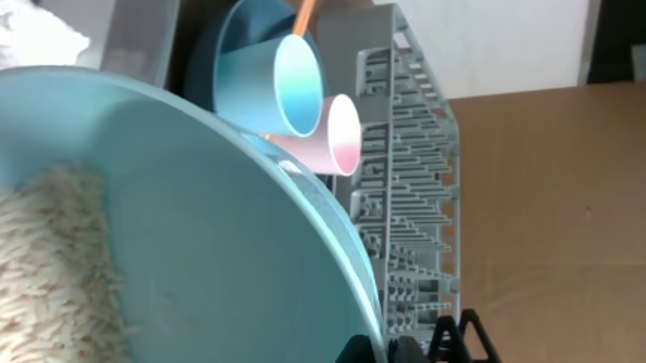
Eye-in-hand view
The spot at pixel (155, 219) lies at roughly 4.9 inches from the camera.
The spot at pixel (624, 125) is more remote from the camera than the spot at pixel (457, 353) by 20.1 inches.
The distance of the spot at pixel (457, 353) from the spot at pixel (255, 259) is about 16.4 inches.
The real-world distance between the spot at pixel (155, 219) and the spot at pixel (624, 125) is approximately 43.9 inches.
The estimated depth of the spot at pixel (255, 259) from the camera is 4.6 inches.
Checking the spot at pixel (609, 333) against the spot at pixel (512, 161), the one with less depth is the spot at pixel (609, 333).
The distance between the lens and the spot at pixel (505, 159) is 42.9 inches.
